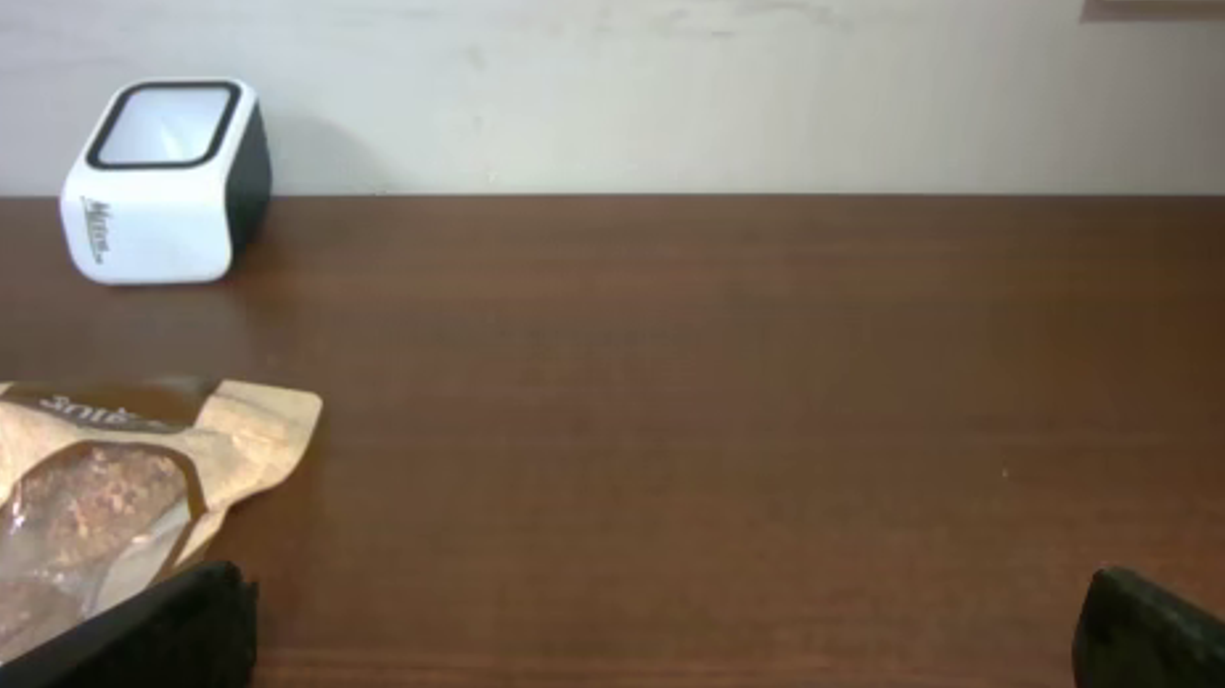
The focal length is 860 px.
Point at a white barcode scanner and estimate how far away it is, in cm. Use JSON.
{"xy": [168, 189], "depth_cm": 48.1}
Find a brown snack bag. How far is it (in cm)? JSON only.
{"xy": [48, 493], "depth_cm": 29.9}
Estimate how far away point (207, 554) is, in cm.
32.3
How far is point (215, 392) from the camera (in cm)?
38.6
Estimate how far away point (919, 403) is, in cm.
42.0
